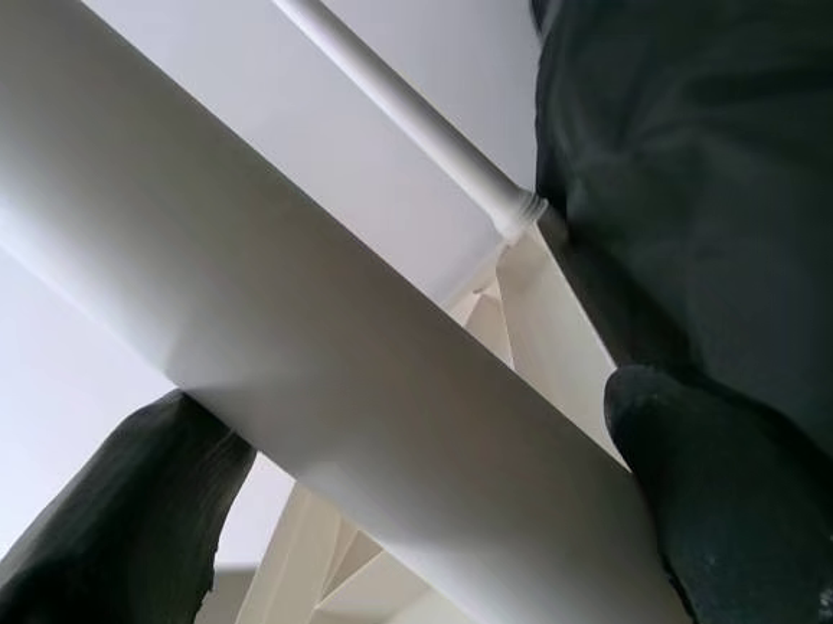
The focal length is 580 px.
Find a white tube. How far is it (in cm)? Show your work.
Location: (58, 140)
Edge pixels: (249, 438), (385, 265)
Apparent size = √((385 - 249)² + (438 - 265)²) = 220 px
Physical size ≈ 3.2 cm
Distance = focal length × physical size / apparent size = 580 × 3.2 / 220 = 8.4 cm
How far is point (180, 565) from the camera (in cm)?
7.0
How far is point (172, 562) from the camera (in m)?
0.069
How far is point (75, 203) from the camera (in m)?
0.077
